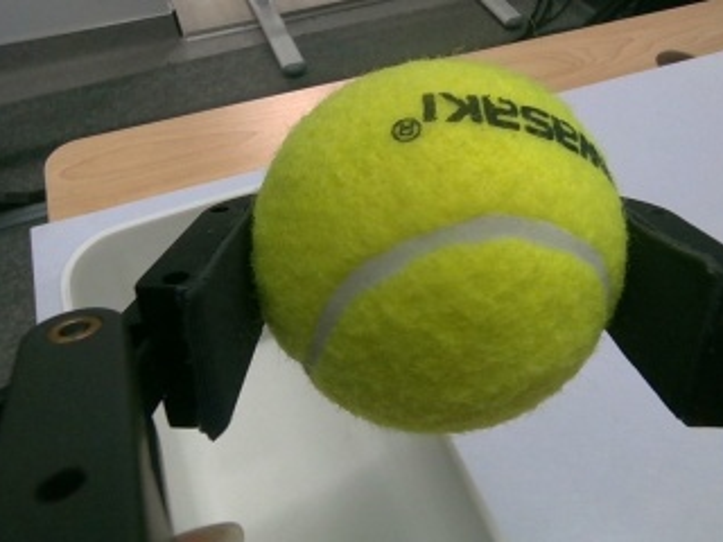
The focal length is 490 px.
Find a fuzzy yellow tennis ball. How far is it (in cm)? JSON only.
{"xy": [441, 224], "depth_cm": 7.1}
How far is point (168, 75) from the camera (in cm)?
145.9
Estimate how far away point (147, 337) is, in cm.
7.6
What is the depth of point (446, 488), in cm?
16.5
